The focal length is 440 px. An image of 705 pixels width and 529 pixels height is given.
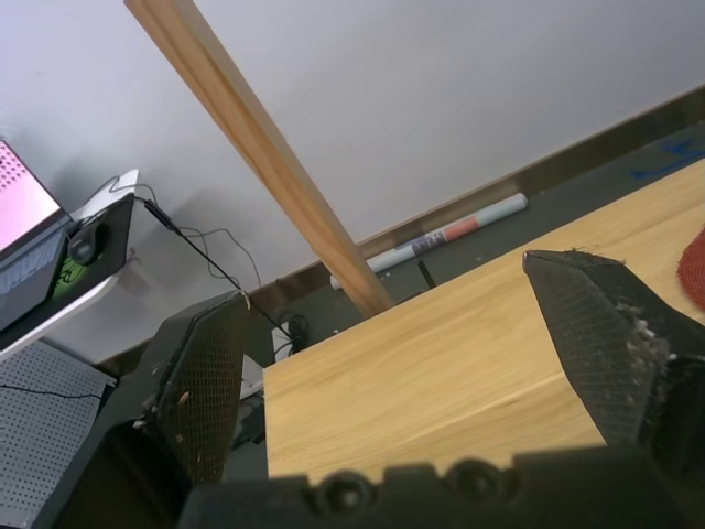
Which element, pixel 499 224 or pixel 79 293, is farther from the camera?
pixel 499 224

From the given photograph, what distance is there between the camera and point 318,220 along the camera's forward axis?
1.098 ft

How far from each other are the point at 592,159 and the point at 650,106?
0.179 m

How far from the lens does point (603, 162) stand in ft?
3.798

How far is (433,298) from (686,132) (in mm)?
1149

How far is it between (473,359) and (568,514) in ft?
0.911

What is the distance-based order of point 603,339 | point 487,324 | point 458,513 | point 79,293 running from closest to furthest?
point 458,513
point 603,339
point 487,324
point 79,293

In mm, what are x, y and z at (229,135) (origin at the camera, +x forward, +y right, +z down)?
(276, -80, -80)

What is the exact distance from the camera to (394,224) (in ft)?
4.103

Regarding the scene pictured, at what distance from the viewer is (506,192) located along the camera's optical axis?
119.1 cm

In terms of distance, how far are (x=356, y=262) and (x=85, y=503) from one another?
1.019 feet

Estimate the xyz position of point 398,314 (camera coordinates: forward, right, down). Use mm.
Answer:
(369, 36, 45)

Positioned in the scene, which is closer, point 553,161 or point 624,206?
point 624,206

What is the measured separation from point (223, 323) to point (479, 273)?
29.3 cm

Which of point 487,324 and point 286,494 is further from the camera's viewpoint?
point 487,324

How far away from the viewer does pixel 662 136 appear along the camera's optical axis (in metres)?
1.124

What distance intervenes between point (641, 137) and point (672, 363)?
1305mm

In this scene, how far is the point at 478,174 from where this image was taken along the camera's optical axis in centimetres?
117.0

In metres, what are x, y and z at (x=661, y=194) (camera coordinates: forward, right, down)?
(0.325, 0.231, -0.050)

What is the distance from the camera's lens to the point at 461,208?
1213mm

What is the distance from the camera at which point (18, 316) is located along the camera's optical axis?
755 mm

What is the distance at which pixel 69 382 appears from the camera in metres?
1.335

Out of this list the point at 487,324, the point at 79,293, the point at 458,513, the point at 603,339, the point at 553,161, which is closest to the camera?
the point at 458,513
